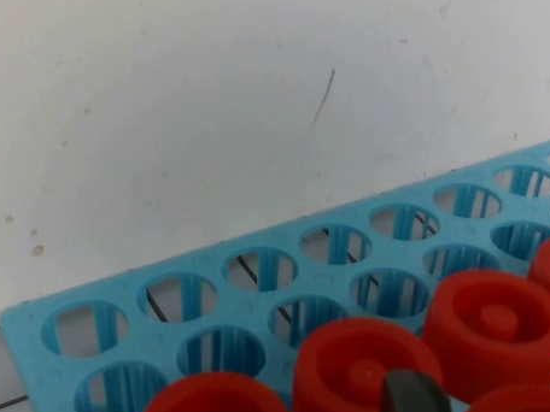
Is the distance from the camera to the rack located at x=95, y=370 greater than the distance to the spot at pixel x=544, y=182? no
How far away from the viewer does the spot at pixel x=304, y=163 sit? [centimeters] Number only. 35.8
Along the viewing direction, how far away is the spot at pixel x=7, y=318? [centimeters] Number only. 23.1
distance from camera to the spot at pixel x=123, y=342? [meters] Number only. 0.225
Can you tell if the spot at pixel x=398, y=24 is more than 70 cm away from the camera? no
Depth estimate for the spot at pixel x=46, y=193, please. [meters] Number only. 0.292
